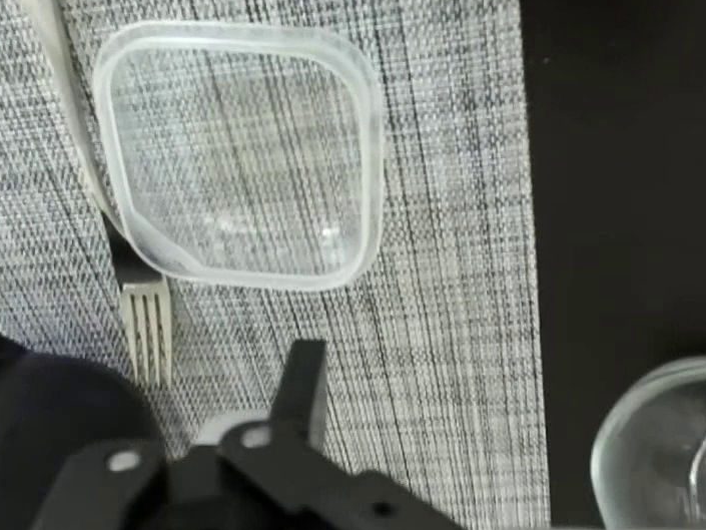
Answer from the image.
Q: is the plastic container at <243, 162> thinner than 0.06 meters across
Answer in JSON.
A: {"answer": false}
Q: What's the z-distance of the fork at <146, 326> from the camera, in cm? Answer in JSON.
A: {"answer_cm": 31.4}
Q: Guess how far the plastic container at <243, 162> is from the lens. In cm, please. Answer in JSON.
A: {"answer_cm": 26.8}
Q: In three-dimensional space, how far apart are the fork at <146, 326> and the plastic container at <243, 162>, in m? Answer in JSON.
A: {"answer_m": 0.091}
